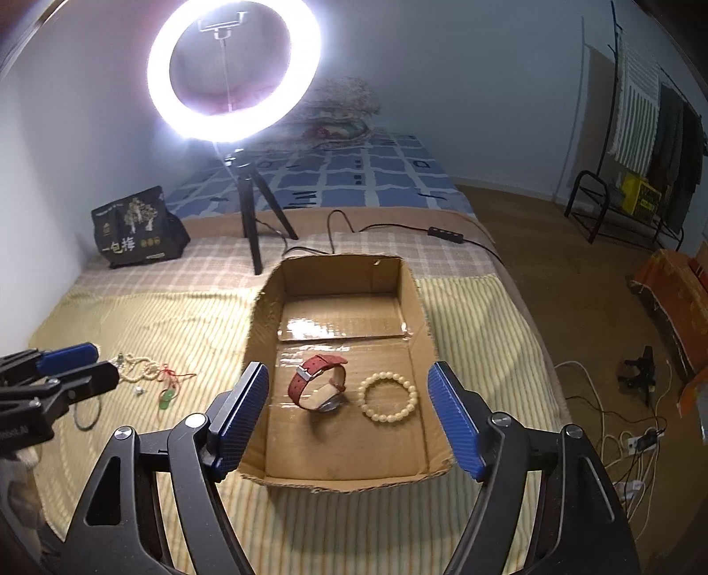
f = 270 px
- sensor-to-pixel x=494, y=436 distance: 67mm.
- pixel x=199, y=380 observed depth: 282mm.
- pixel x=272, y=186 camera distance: 743mm.
